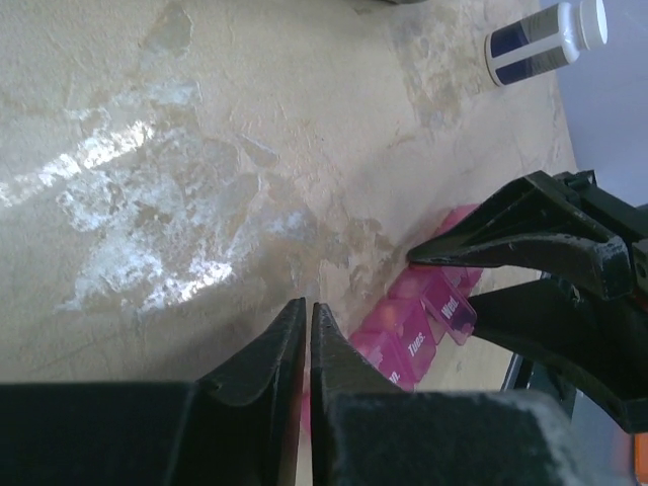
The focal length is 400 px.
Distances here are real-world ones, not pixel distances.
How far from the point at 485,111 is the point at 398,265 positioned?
200 mm

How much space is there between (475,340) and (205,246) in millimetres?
238

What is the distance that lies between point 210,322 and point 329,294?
65 mm

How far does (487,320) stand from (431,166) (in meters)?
0.112

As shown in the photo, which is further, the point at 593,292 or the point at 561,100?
the point at 561,100

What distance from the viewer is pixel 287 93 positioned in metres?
0.184

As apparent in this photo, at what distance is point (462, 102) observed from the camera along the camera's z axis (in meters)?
0.320

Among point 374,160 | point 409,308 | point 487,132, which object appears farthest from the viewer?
point 487,132

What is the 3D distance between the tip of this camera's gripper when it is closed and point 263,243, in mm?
39

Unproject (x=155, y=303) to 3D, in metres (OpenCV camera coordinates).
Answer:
(-0.060, 0.020, 0.135)

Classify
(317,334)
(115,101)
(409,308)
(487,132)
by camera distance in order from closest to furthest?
(317,334), (115,101), (409,308), (487,132)

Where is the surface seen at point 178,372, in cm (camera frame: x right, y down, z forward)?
(-5.4, 4.5, 13.9)

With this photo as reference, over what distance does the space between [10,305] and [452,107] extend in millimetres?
297

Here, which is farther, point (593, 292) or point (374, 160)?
point (374, 160)

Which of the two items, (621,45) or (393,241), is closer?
(393,241)

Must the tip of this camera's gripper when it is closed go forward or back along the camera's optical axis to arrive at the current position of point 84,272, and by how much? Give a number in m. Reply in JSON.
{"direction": "back", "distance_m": 0.028}

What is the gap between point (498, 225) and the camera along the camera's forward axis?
0.210m

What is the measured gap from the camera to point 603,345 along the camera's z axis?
0.604ft

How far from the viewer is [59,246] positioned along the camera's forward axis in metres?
0.116

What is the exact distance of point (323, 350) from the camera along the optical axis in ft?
0.313

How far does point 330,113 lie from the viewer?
20.5cm

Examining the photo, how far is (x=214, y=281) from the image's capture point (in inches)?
5.96

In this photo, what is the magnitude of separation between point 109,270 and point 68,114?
0.049 meters

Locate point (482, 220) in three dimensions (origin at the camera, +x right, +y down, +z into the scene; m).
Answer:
(0.087, -0.015, 0.224)

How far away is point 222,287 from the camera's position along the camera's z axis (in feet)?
0.505

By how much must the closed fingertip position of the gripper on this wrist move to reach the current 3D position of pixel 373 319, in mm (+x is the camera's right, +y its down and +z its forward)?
(31, 14, 61)

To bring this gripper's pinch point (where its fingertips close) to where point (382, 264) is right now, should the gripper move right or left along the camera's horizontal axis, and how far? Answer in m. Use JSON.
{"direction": "right", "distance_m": 0.038}
